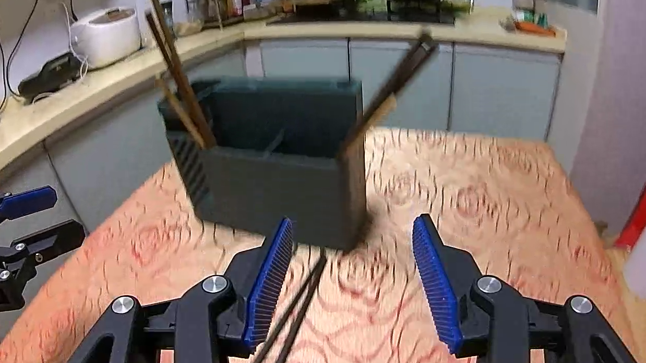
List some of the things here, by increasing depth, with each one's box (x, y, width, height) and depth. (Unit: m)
1. utensil holder: [159, 78, 207, 173], 0.310 m
2. white rice cooker: [70, 8, 71, 61], 0.831 m

